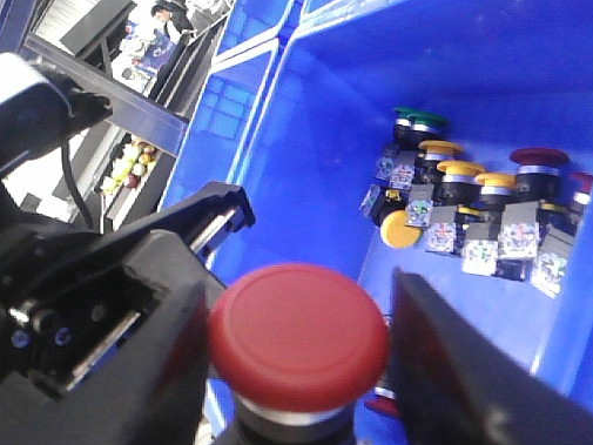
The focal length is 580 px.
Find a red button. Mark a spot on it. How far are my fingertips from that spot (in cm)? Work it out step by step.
Where the fingertips would meet: pixel (302, 322), depth ≈ 11.7 cm
Red button: pixel (297, 335), depth ≈ 10.6 cm
Forward = object depth - fingertip depth = 10.6 - 11.7 = -1.1 cm
Right of the fingertips ≈ -0.1 cm
Down from the fingertips ≈ -0.1 cm
Distance = sqrt(forward^2 + right^2 + down^2) = sqrt((-1.1)^2 + (-0.1)^2 + (-0.1)^2) = 1.1 cm
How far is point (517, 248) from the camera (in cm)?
37.5
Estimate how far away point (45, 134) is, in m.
0.204
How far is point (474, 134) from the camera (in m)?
0.491
